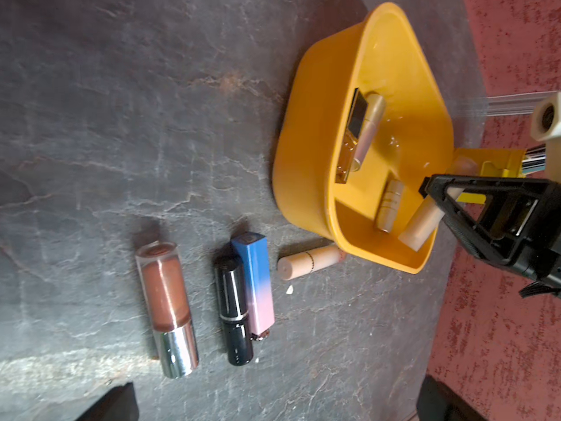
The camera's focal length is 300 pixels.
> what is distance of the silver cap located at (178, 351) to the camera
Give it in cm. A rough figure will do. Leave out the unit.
17
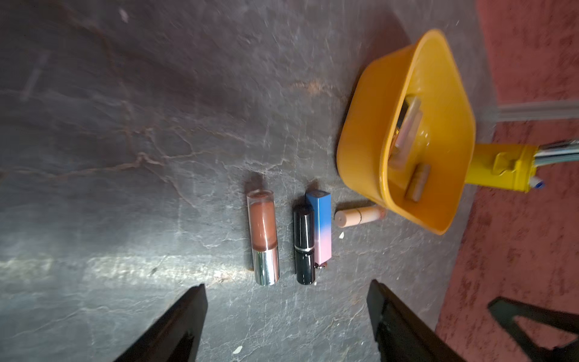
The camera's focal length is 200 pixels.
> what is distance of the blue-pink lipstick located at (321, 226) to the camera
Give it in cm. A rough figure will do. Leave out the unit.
20
